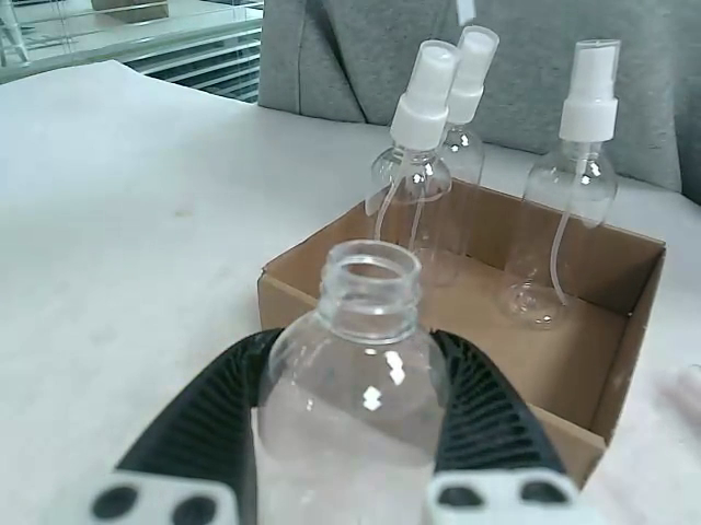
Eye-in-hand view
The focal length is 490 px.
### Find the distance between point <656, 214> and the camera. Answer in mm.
424

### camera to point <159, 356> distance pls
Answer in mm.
292

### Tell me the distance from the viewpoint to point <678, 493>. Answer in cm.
22.5

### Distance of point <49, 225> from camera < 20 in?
Yes.

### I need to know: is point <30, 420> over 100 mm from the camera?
Yes.

